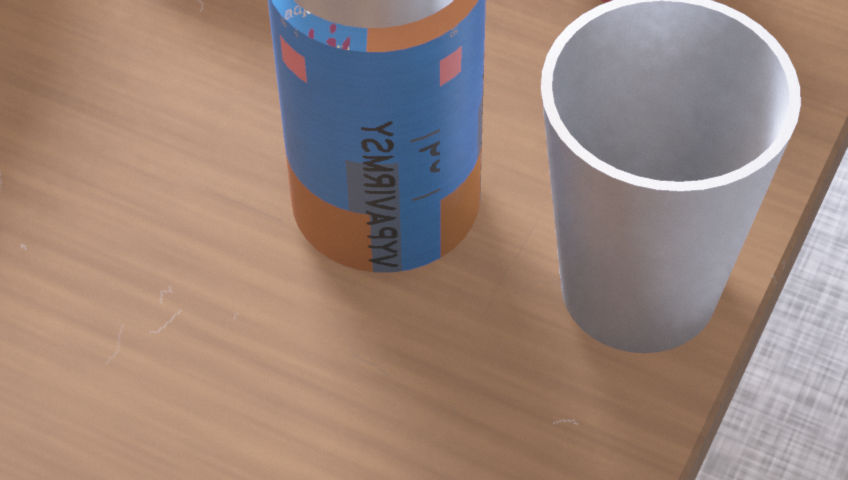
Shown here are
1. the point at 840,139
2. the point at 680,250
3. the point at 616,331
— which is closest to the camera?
the point at 680,250

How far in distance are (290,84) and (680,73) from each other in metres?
0.117

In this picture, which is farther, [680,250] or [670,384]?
[670,384]

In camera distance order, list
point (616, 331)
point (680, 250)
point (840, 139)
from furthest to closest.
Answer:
point (840, 139)
point (616, 331)
point (680, 250)

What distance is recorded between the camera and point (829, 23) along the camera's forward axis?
650 mm

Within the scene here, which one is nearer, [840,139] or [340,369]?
[340,369]

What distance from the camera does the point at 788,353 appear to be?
131.1 cm

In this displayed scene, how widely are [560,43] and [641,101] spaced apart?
0.050 m

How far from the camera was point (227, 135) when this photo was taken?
62.3 centimetres

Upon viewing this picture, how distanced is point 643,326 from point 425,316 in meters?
0.072

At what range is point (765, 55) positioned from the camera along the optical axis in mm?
516

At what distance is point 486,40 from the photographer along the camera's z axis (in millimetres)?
647

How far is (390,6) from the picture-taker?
0.484 m

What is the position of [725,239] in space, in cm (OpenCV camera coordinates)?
(8.6, 0.0, 51.6)

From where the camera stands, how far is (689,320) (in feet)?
1.826

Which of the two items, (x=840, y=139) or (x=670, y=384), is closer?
(x=670, y=384)

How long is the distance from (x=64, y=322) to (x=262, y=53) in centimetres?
12.8

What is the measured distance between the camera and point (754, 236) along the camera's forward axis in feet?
1.955

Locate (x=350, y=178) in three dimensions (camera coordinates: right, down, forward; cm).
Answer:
(-2.2, -1.9, 54.3)

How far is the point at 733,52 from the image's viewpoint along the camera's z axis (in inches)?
20.73

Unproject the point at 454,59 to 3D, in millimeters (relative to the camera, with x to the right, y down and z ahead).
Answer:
(9, -51, 511)

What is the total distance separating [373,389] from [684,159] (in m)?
0.121
